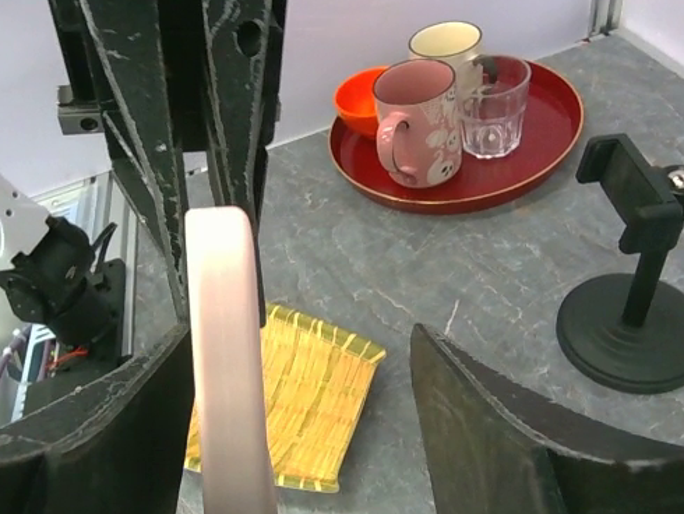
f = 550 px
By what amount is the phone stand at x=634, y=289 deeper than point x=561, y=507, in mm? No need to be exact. Roughly 359 millimeters.
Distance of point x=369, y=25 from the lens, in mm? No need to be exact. Roughly 757 millimeters.
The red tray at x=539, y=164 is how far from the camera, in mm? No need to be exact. Roughly 619 millimeters.
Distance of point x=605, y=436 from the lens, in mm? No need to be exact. Roughly 78 millimeters.
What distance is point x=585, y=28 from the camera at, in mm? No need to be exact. Roughly 842 millimeters.
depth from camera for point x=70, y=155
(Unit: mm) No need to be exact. Roughly 779 millimeters.
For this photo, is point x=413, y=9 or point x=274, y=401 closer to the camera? Point x=274, y=401.
